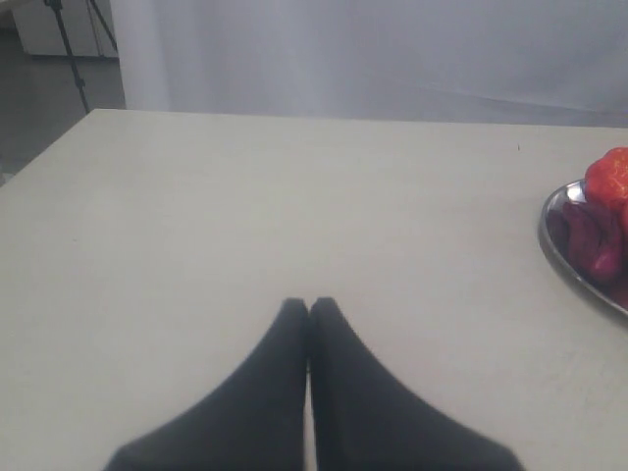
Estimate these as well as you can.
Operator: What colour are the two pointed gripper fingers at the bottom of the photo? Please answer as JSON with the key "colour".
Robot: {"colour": "black"}
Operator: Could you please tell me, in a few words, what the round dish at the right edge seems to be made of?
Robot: Shiny metal
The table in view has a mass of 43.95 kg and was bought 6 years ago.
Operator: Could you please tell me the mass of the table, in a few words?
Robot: 43.95 kg
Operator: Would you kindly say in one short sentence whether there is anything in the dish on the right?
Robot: Yes, there are some items in the dish.
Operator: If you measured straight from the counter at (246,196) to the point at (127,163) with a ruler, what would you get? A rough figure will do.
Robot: That's roughly 16 centimeters.
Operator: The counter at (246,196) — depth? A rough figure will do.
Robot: Its depth is about 51 centimeters.
